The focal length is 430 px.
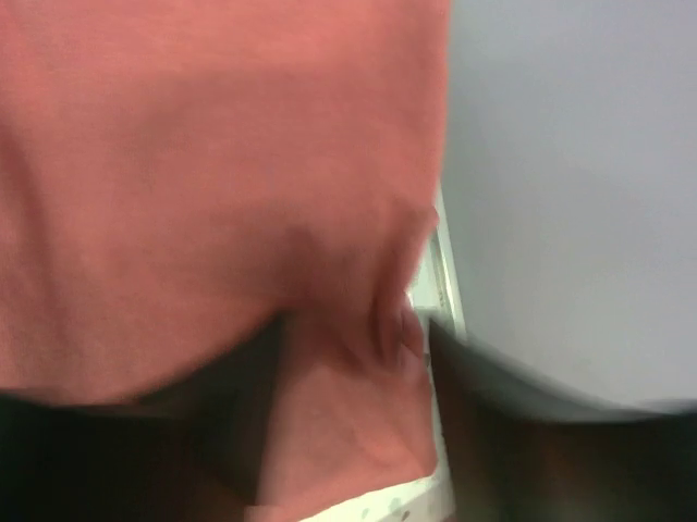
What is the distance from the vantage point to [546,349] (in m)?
0.295

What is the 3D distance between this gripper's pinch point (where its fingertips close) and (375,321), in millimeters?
10

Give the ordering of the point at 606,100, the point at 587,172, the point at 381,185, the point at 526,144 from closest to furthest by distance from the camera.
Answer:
the point at 381,185 → the point at 606,100 → the point at 587,172 → the point at 526,144

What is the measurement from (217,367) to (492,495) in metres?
0.059

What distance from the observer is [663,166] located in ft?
0.642

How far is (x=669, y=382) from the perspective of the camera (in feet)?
0.744

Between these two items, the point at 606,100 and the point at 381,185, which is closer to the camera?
the point at 381,185

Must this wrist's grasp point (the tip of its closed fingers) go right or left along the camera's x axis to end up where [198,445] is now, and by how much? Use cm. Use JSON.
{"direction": "left", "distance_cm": 1.8}

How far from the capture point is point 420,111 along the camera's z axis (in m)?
0.165

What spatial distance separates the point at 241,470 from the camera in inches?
2.77

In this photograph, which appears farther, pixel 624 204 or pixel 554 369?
pixel 554 369

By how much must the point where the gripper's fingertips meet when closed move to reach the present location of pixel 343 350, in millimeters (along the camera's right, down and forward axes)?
(-4, 13, 8)

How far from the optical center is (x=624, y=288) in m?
0.231

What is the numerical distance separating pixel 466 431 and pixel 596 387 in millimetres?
249

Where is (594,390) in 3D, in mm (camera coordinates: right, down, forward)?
(151, 79, 271)

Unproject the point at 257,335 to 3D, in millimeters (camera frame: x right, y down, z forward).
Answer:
(-27, 18, 115)

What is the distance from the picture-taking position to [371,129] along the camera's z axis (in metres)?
0.159

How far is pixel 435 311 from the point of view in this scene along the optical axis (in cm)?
30.8

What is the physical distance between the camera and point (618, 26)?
0.193 meters

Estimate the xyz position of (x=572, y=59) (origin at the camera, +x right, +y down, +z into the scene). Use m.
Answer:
(0.110, -0.106, 0.216)

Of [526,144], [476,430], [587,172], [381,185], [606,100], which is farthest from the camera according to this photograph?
[526,144]

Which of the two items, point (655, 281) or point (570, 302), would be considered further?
point (570, 302)

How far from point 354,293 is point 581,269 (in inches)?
6.49

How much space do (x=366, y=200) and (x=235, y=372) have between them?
8.9 centimetres

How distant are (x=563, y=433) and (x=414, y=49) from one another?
15.4cm

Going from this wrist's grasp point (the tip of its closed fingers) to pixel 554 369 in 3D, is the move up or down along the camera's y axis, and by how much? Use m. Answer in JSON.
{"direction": "down", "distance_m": 0.052}
